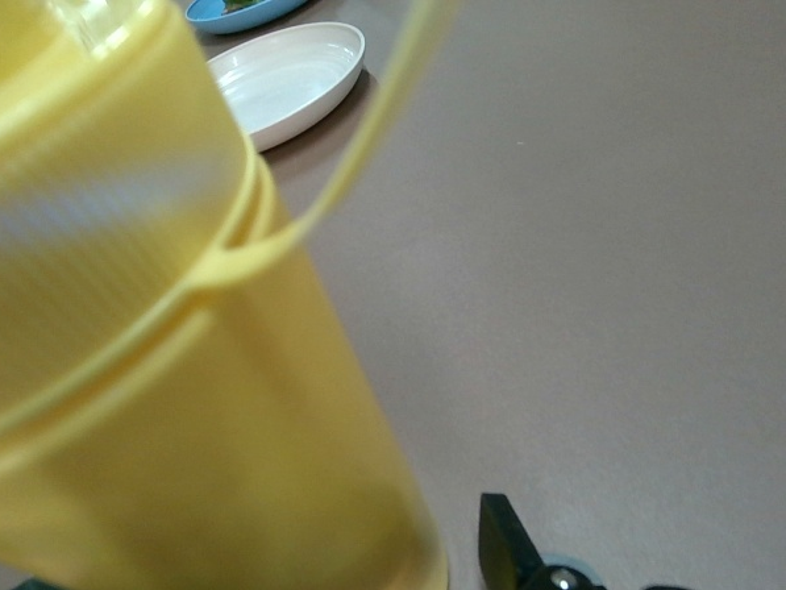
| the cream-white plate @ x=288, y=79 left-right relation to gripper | left |
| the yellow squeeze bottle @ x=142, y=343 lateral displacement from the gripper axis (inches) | left: 0.9 |
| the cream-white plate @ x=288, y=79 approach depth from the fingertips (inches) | 12.1 |
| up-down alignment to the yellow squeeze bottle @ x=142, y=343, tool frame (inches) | up: 2.6 |
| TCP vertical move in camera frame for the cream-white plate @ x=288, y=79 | up |
